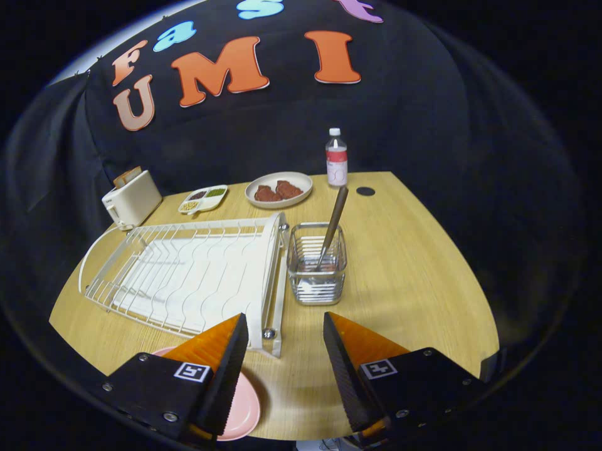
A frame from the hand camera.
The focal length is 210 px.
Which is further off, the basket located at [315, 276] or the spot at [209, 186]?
spot at [209, 186]
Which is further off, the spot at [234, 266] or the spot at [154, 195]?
spot at [154, 195]
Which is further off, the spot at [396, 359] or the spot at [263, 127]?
spot at [263, 127]
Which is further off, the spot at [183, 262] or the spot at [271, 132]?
spot at [271, 132]
